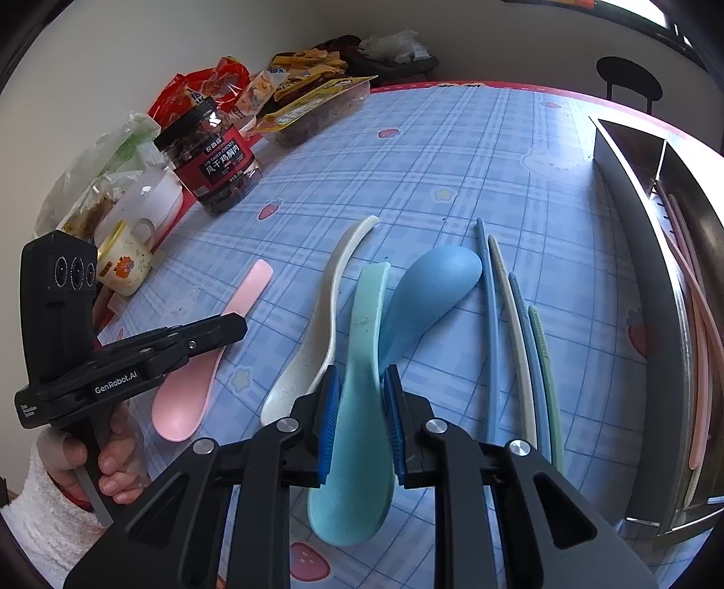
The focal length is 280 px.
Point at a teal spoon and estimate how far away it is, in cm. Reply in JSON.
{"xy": [348, 510], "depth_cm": 7.9}
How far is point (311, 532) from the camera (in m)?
0.099
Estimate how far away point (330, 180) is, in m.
0.257
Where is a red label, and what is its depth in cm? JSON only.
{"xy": [220, 166], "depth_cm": 27.1}
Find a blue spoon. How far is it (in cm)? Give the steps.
Pixel: (443, 275)
Opposite edges: (398, 283), (435, 321)
Size in pixels = sqrt((435 - 398)^2 + (321 - 283)^2) = 53 px
True size ≈ 2.6 cm
Depth = focal length * true size / size in pixels = 280 * 2.6 / 53 = 13.7 cm
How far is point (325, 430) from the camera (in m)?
0.079
